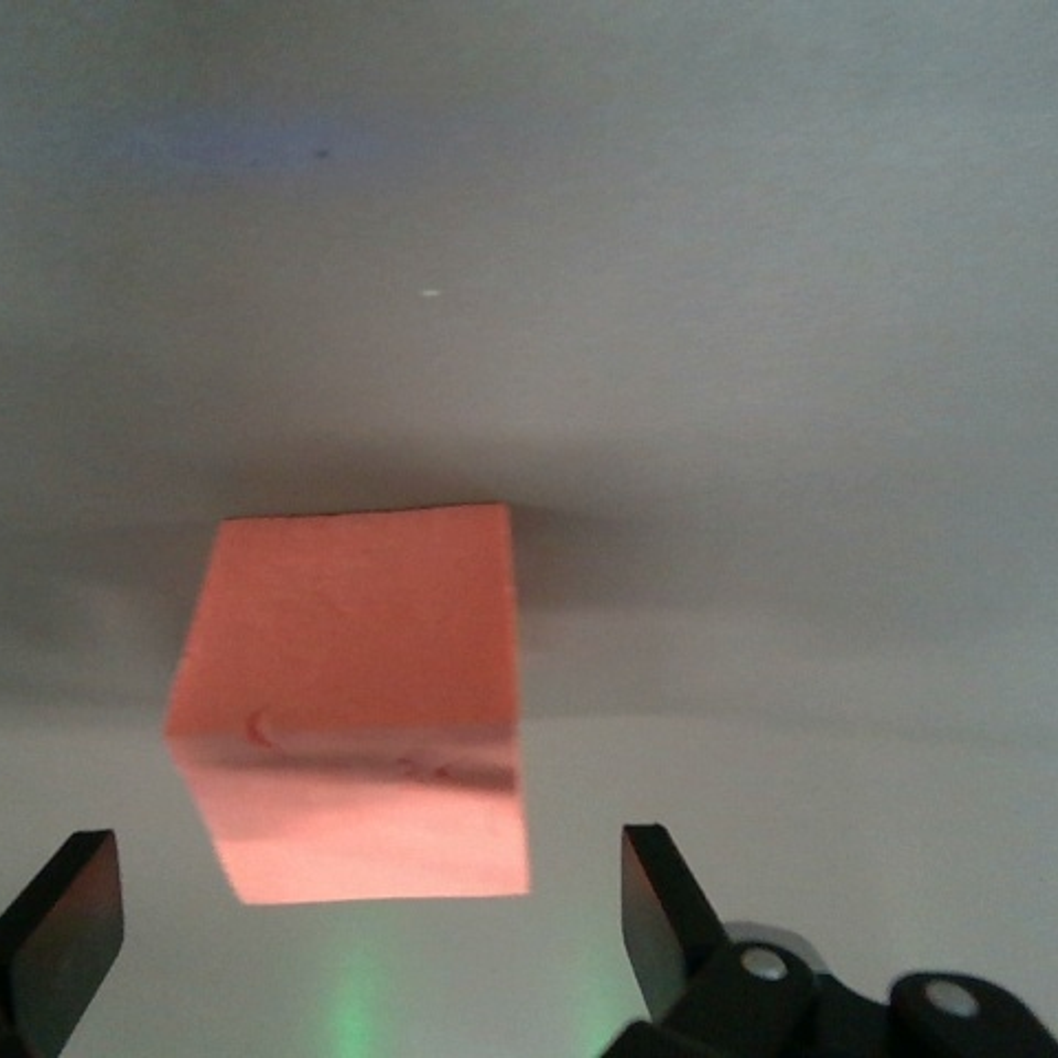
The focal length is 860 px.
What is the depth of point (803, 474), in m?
0.18
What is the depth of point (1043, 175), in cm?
14.4
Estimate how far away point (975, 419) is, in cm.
17.5
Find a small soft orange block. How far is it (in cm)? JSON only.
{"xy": [342, 726], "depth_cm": 14.7}
